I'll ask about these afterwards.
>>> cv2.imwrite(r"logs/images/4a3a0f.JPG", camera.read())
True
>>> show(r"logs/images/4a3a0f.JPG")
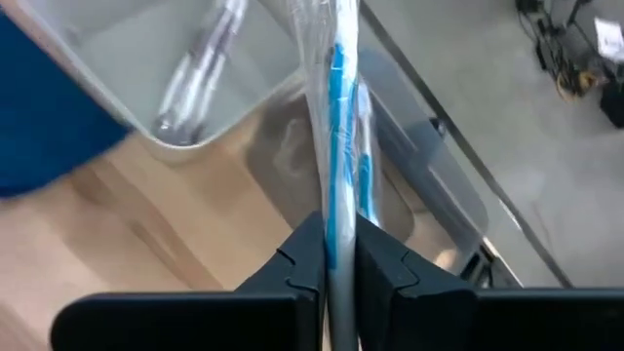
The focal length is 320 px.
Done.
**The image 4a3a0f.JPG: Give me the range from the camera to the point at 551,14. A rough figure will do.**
around 2.4m

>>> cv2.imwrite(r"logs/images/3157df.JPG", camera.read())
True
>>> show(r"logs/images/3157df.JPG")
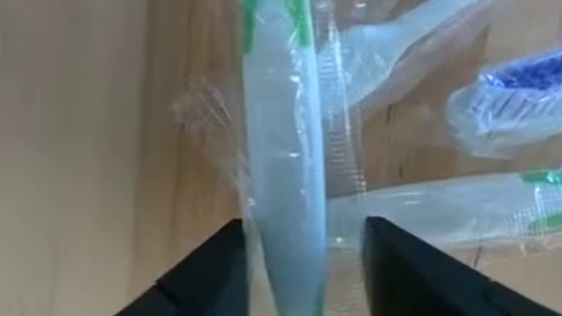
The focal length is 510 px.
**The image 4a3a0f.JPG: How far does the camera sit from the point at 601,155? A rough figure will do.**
around 2.3m

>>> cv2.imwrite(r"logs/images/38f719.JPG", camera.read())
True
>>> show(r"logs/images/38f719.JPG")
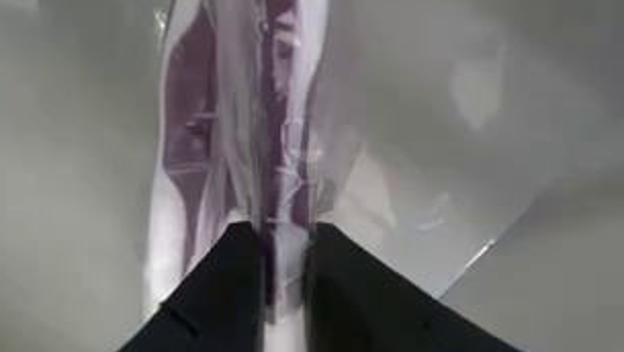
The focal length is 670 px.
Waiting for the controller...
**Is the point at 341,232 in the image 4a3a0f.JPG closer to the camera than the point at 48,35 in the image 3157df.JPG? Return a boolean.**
true

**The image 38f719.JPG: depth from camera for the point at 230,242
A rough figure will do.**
around 0.1m

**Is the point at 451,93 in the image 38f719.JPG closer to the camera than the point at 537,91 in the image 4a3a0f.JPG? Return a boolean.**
true

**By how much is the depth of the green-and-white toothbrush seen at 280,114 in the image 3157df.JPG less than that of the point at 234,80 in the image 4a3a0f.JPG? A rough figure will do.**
0.2m

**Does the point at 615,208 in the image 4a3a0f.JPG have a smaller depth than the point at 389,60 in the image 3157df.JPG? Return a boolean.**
false

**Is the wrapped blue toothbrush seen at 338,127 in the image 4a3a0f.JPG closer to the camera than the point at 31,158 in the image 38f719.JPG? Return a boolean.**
true

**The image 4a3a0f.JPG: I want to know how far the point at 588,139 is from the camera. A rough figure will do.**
around 2.3m

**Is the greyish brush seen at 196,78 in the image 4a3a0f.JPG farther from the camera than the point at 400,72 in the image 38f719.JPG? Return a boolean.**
true

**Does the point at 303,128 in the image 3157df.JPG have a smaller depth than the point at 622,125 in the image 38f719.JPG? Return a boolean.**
true

